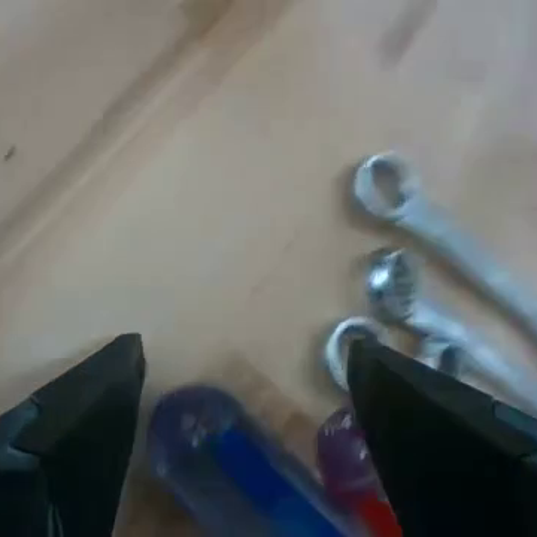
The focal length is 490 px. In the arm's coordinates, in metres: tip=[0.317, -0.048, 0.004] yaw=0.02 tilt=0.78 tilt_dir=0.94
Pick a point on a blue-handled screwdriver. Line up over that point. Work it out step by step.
Blue-handled screwdriver: pixel (206, 446)
Spot straight below the gripper: (220, 360)
Gap right in the picture ~ -0.011 m
Gap up in the picture ~ -0.019 m
Picture right, in the arm's axes = (cos(yaw), sin(yaw)) = (cos(0.02), sin(0.02)) = (1.000, 0.020)
Picture up, in the arm's axes = (-sin(yaw), cos(yaw)) = (-0.020, 1.000)
Move = gap right * picture right + gap up * picture up = -0.011 * (1.000, 0.020) + (-0.019) * (-0.020, 1.000) = (-0.011, -0.019) m
New position = tip + move = (0.317, -0.048) + (-0.011, -0.019) = (0.306, -0.067) m
Length of the move = sqrt((-0.011)**2 + (-0.019)**2) = 0.022 m
Lined up already (within 0.02 m)? 0.022 >= 0.02, so no
